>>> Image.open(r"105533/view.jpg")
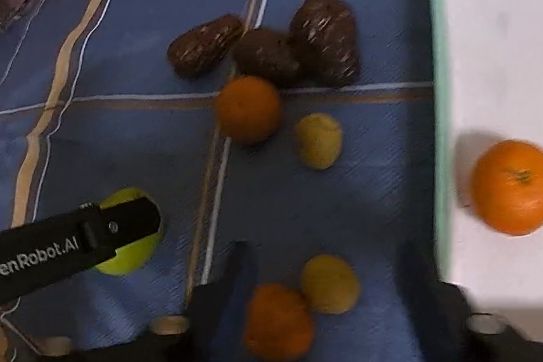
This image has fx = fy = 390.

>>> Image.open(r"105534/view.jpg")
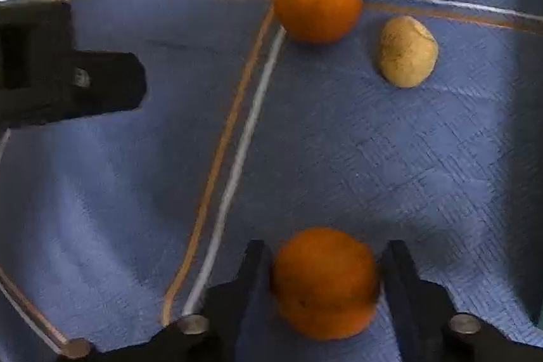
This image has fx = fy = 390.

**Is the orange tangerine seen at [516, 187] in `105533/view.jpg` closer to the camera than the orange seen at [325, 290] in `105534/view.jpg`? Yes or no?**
no

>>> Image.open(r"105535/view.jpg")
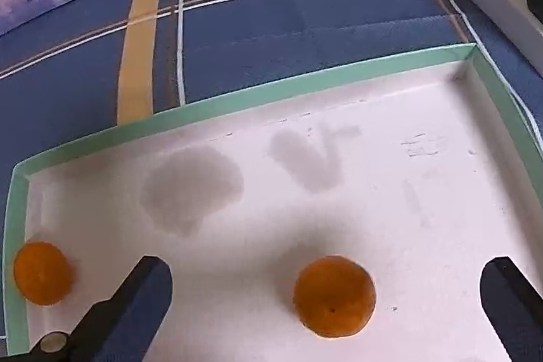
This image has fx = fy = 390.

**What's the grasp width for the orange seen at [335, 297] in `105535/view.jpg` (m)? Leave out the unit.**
0.035

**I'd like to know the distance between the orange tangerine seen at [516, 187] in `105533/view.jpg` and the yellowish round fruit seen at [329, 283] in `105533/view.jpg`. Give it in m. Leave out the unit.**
0.083

